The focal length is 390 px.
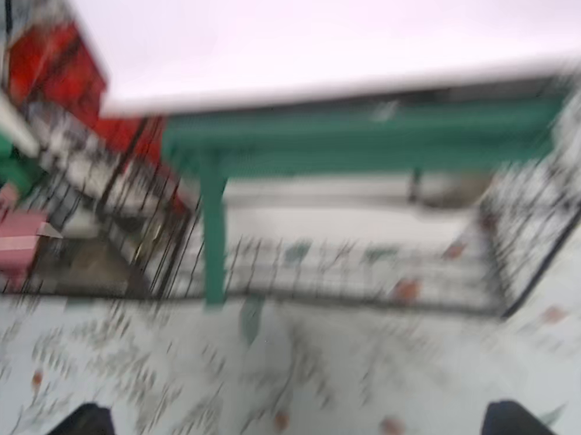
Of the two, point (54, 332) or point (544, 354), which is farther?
point (54, 332)

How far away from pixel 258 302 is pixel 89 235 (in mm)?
123

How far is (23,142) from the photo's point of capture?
0.246 meters

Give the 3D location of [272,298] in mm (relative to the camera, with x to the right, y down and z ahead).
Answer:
(-12, 49, 256)

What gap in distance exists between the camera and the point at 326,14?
0.117m

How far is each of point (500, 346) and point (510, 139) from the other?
0.377 feet

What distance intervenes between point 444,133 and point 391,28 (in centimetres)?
5.8

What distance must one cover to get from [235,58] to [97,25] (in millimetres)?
45

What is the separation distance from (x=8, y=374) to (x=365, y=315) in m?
0.229

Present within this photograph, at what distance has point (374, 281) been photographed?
25.0 cm

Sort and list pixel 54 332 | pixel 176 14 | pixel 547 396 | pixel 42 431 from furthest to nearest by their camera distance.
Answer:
pixel 54 332 > pixel 42 431 > pixel 547 396 > pixel 176 14

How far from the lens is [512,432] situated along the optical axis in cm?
8.5

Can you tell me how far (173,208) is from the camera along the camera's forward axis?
0.287m

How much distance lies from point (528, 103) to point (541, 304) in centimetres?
12.6

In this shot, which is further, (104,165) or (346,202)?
(104,165)

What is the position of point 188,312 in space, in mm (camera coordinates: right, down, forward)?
(-66, 58, 260)

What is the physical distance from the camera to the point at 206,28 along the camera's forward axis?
123 millimetres

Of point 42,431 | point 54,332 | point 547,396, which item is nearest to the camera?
point 547,396

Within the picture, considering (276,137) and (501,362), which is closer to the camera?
(276,137)

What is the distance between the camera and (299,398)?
8.63 inches

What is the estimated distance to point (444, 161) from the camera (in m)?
0.166

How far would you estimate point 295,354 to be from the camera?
23.3 centimetres

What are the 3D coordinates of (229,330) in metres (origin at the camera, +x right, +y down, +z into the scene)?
(-0.038, 0.066, 0.248)
